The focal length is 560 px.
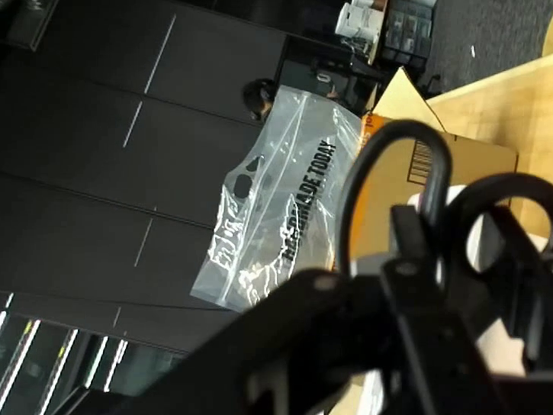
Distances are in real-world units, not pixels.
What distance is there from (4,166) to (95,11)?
5.548 feet

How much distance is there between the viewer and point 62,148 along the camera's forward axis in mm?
5482

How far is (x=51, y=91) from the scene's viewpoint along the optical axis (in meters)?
5.536

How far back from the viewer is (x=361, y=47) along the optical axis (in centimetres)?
578.0

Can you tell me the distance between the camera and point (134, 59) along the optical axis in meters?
5.613

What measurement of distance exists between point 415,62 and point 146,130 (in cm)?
281.9

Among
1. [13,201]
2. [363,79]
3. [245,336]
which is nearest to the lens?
[245,336]

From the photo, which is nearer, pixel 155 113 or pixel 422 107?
pixel 422 107

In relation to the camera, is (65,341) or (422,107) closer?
(422,107)

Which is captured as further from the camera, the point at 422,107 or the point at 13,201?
the point at 13,201

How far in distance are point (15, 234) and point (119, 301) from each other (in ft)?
3.559

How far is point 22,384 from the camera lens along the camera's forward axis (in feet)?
17.999

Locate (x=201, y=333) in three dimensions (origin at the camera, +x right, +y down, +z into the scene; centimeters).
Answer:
(-67.6, 116.9, 540.0)

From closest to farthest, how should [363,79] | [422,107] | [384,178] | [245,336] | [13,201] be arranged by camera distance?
[245,336], [384,178], [422,107], [13,201], [363,79]

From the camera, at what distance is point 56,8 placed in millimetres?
5634

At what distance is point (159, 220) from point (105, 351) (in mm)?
1294

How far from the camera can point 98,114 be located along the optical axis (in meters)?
5.537

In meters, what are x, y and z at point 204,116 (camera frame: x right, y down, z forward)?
(-0.687, -0.895, 5.579)

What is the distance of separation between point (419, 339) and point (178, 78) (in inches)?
226.22

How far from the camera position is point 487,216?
156mm

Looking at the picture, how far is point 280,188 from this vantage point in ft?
2.817

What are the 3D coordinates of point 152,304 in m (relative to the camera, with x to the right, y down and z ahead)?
(-1.117, 0.891, 5.408)

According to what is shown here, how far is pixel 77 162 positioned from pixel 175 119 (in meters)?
0.960
